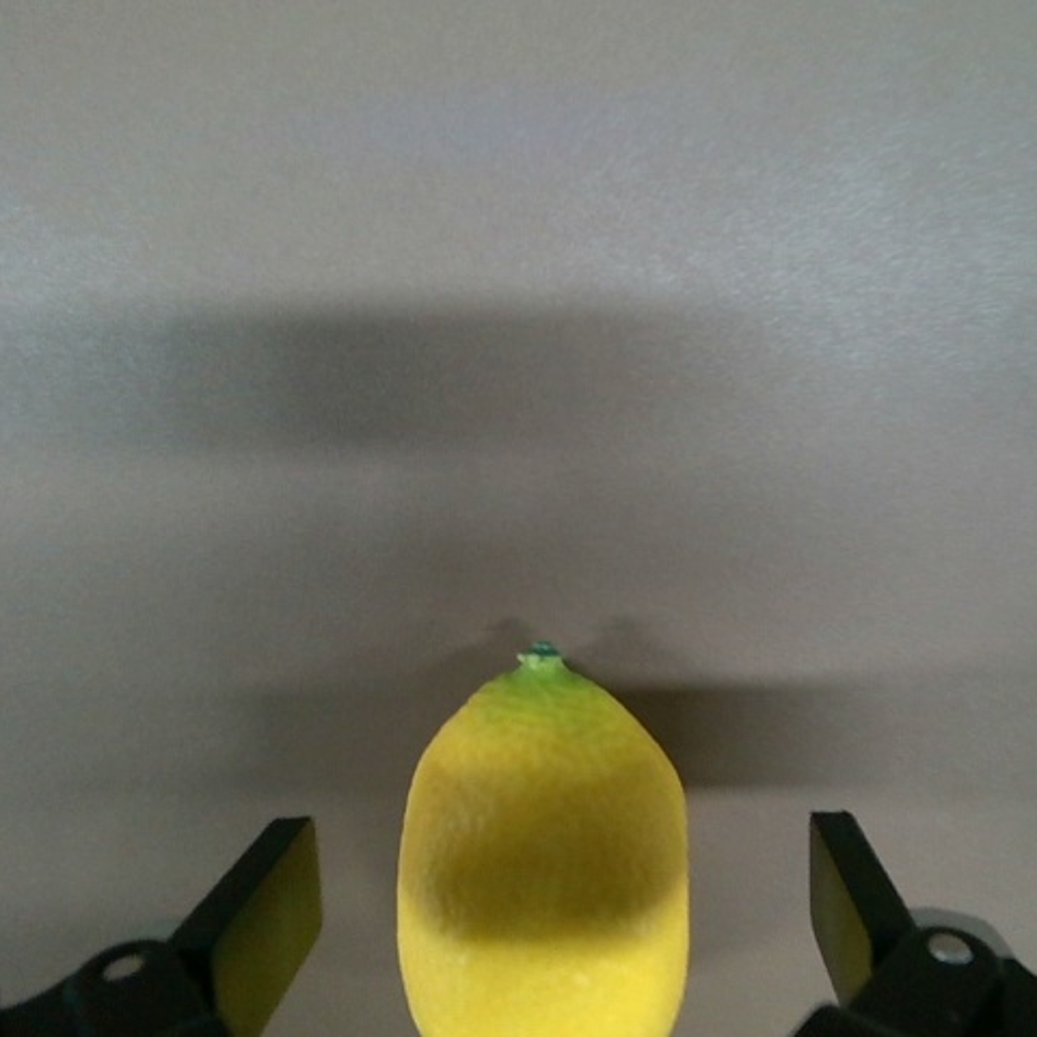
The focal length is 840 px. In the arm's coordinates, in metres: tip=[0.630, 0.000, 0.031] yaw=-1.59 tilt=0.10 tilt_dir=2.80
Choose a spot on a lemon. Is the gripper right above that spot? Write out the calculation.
Lemon: pixel (545, 854)
Spot straight below the gripper: (566, 826)
Offset right in the picture ≈ -0.002 m
Offset up in the picture ≈ 0.005 m (measured in the arm's xy plane; from this camera angle, the point appears below the landing spot)
Picture right, in the arm's axes = (cos(yaw), sin(yaw)) = (cos(-1.59), sin(-1.59)) = (-0.019, -1.000)
Picture up, in the arm's axes = (-sin(yaw), cos(yaw)) = (1.000, -0.019)
Move = offset right × picture right + offset up × picture up = -0.002 × (-0.019, -1.000) + 0.005 × (1.000, -0.019) = (0.005, 0.002) m
Target = tip + move = (0.630, 0.000) + (0.005, 0.002) = (0.635, 0.002) m
Distance to move = √(0.005² + 0.002²) = 0.005 m
Lined up (within 0.02 m)? 0.005 < 0.02, so yes
